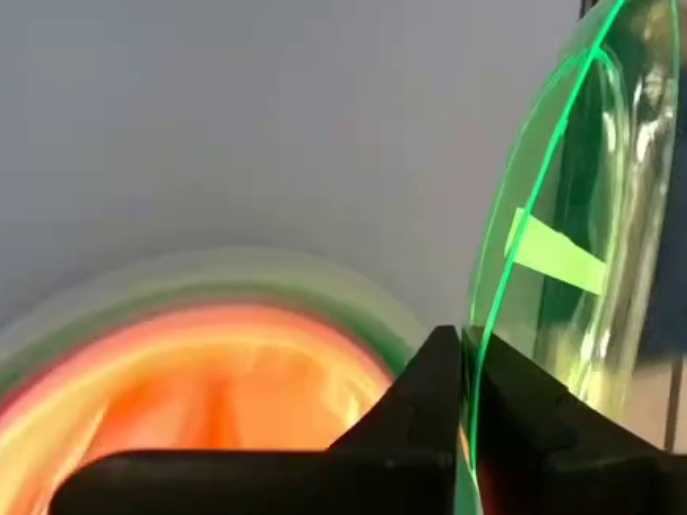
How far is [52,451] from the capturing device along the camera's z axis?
0.192m

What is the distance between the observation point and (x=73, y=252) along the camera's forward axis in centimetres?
22.5

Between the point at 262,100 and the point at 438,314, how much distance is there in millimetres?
158

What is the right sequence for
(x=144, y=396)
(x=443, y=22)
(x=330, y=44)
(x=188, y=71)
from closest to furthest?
(x=144, y=396) < (x=188, y=71) < (x=330, y=44) < (x=443, y=22)

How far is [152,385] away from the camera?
0.684 feet

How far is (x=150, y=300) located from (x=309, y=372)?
77 millimetres

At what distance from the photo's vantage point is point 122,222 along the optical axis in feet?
0.765

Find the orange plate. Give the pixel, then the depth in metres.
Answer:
[216,402], 0.225 metres

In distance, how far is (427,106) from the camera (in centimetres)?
30.7

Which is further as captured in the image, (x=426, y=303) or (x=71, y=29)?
(x=426, y=303)

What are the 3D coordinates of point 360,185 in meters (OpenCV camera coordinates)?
(0.010, -0.040, 0.286)

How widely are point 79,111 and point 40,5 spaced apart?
4.3cm

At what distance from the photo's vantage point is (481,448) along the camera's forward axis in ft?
0.269

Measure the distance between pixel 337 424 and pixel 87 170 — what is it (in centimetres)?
15.7

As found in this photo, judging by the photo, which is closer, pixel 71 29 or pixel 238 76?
pixel 71 29

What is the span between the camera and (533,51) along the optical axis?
0.350 meters

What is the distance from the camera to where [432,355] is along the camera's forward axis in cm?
8.6

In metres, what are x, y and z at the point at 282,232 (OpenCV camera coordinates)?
(-0.030, -0.013, 0.265)
